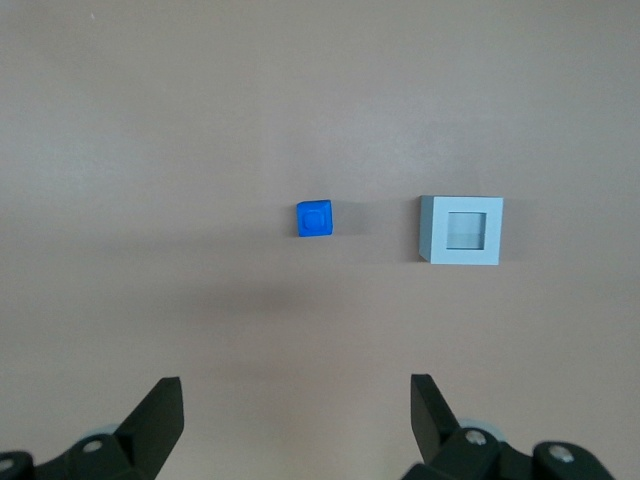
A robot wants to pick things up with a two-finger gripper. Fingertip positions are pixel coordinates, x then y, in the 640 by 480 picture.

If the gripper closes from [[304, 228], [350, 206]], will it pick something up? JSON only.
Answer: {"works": false, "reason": "finger_hits_object"}

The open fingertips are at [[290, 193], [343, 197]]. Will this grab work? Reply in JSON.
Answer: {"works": false, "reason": "slips"}

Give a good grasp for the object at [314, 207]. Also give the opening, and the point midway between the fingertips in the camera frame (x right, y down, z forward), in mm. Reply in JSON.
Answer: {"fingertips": [[291, 220], [339, 216]], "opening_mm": 67, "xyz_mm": [-13, -31, 541]}

